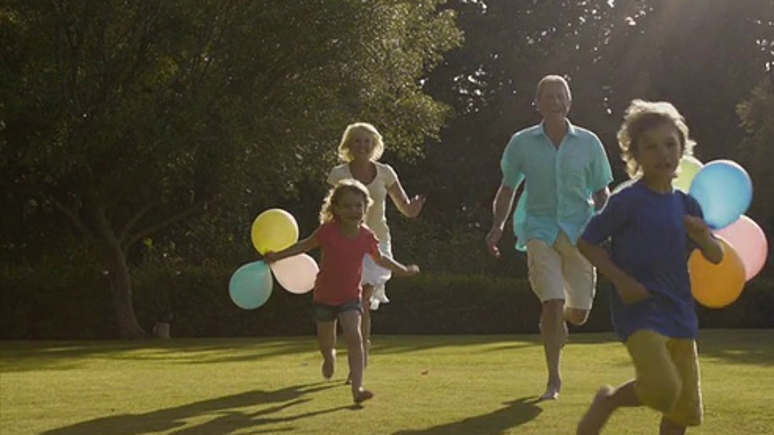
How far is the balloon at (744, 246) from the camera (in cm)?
789.8
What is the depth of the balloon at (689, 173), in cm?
842.2
